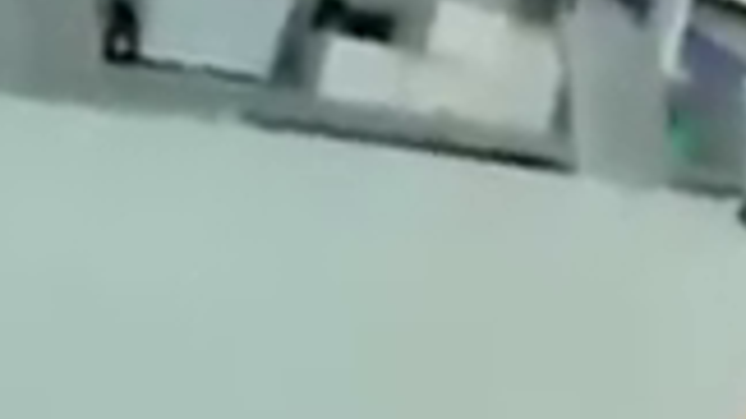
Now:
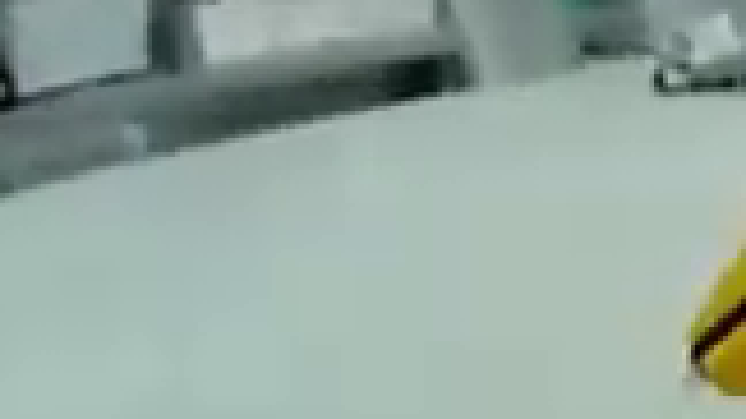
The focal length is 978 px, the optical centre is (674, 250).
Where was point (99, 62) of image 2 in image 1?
[225, 54]
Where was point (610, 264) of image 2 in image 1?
[654, 310]
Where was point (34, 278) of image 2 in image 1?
[118, 163]
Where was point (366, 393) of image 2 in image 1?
[396, 316]
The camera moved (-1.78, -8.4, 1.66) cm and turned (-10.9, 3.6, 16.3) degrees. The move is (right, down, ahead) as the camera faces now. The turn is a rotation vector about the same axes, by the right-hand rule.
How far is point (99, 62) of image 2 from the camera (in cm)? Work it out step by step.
Match in image 1: (225, 54)
Lens distortion: too large to triangulate
Estimated depth ≈ 222.3 cm
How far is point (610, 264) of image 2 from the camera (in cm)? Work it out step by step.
Match in image 1: (654, 310)
Lens distortion: small
With the camera's turn undone = (654, 310) rotated by (10.9, -3.6, -16.3) degrees = (584, 138)
Parallax in y = 138 − 264 = -126 px
Pixels from centre = 138 − 250 = -112 px
Depth = (focal length × move down − pixels from centre × move ahead) / parallax = (978 × (-8.4) − (-112) × 1.66) / (-126) = (-8215.2 − (-185.92)) / (-126) = -8029.28 / (-126) = 63.7 cm
